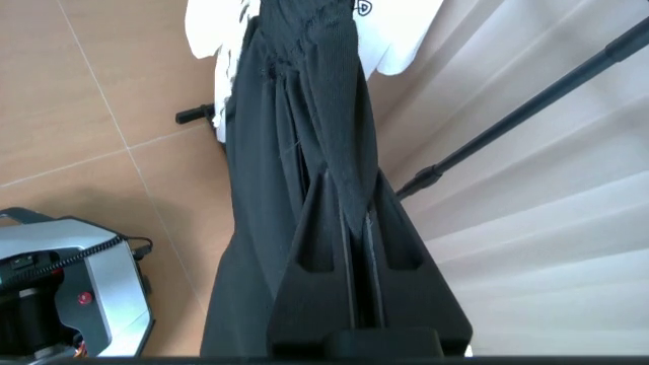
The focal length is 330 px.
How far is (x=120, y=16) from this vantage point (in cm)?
133.0

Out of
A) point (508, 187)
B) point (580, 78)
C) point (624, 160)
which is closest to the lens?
point (580, 78)

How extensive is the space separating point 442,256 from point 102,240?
3.867 feet

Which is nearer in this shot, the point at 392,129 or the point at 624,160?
the point at 624,160

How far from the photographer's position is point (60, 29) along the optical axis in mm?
1233

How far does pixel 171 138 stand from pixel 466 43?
105.4cm

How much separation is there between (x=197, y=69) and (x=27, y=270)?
937 mm

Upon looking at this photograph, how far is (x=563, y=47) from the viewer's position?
666 mm

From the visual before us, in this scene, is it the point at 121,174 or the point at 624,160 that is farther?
the point at 121,174

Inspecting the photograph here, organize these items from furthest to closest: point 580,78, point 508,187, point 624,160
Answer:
point 508,187, point 624,160, point 580,78

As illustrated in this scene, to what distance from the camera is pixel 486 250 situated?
113.3 cm

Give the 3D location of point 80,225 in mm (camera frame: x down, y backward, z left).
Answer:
(116, -833, 631)

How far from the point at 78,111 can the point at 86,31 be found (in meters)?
0.359

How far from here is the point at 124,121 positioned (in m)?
1.199

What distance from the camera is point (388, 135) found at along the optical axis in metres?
1.259

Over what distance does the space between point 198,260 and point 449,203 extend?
0.919 metres

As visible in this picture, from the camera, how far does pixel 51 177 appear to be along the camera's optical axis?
104.6 centimetres

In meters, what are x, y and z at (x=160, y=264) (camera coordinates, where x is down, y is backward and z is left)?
(0.278, -1.083, 0.546)

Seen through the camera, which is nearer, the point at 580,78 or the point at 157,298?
the point at 580,78

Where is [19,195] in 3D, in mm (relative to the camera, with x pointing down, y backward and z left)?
(44, -997, 948)

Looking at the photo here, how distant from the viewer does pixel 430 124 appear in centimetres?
106.6

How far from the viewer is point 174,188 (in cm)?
118.7

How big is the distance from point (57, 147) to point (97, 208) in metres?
0.259
